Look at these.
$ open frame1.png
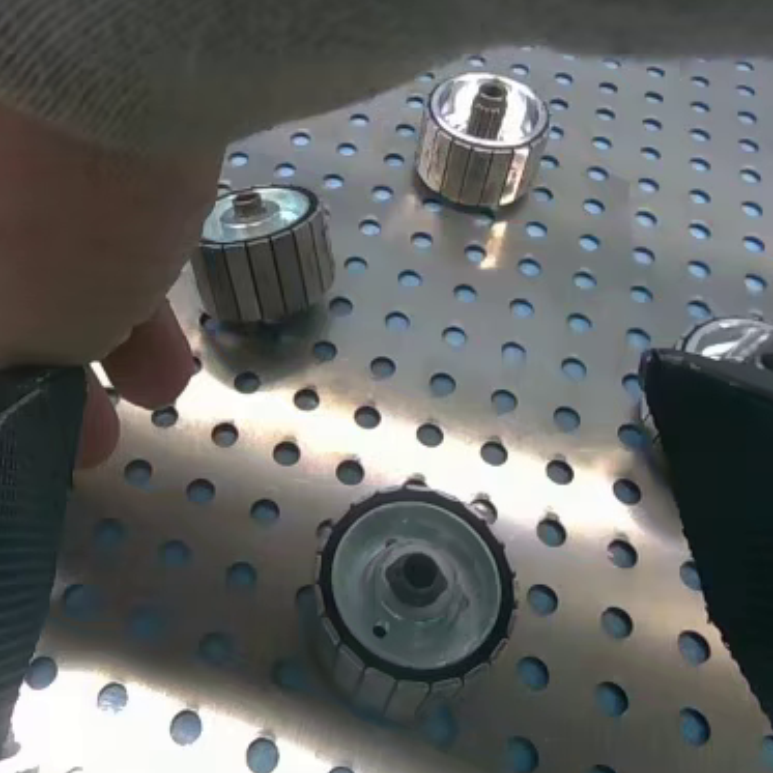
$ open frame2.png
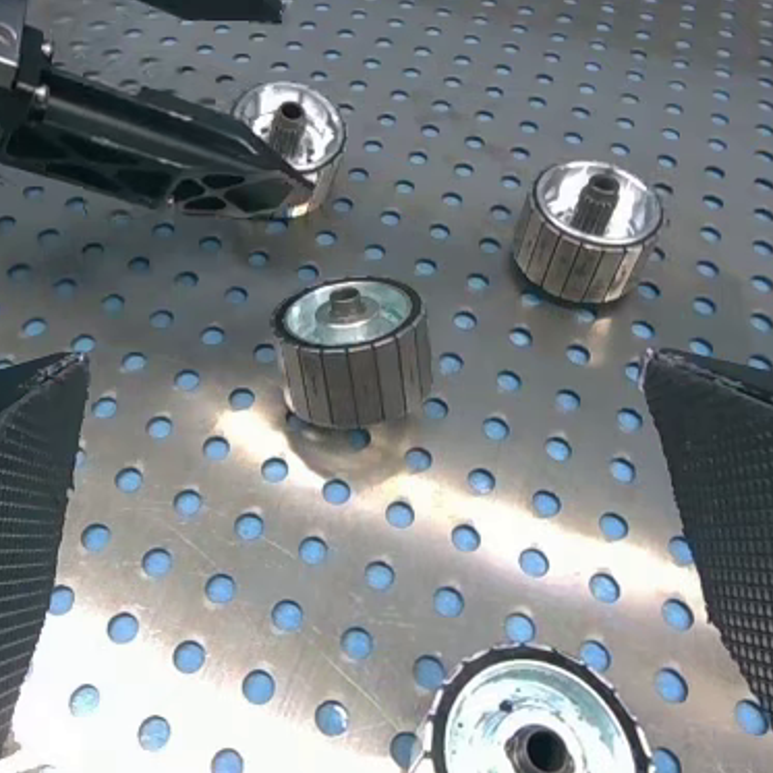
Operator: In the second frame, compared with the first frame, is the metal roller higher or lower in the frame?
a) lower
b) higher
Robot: a)
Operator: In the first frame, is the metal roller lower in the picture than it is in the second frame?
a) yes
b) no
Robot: b)
